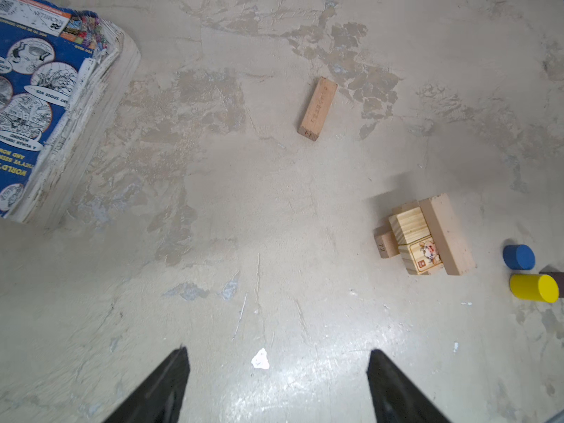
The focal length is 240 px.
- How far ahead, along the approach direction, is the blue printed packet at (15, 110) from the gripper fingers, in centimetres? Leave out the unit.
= 16.3
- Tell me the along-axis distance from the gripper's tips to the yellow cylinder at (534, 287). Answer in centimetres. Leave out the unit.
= 14.4
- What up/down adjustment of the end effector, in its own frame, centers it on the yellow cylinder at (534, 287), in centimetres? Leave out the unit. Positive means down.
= 12.1
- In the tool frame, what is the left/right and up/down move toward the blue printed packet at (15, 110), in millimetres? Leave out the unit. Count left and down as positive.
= [229, -63]
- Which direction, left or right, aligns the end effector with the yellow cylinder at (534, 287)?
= right
